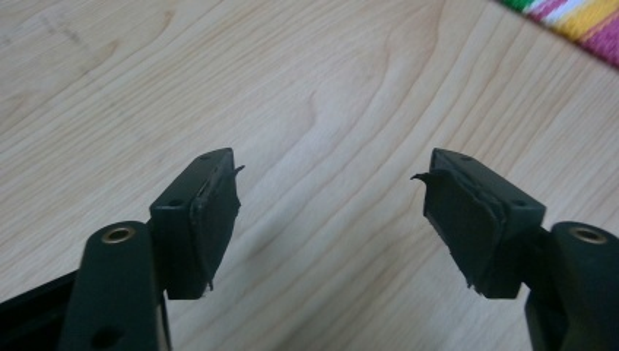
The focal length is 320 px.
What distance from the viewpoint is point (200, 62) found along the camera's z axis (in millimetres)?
154

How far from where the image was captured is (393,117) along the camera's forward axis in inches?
5.56

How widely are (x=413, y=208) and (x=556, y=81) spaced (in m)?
0.100

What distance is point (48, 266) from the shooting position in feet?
0.380

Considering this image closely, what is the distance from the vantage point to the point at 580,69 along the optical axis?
153 millimetres

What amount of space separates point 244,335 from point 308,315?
0.023 metres

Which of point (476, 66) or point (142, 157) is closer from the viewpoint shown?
point (142, 157)

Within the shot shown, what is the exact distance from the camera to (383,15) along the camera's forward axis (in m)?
0.171

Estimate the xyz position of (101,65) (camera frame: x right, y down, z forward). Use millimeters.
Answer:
(-102, -54, 154)

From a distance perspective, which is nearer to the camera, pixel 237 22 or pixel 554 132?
pixel 554 132

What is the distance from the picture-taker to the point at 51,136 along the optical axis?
0.137 metres

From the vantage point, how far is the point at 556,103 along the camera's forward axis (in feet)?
0.475

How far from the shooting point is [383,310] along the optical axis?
11.0 cm

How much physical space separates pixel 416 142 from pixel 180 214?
0.102 metres

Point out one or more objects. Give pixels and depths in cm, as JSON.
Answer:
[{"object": "garment", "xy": [575, 16], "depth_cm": 15.9}]

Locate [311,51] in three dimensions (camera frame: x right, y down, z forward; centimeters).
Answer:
(0.1, -6.2, 15.7)

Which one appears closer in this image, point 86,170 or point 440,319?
point 440,319

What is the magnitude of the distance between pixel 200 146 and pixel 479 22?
0.158 metres
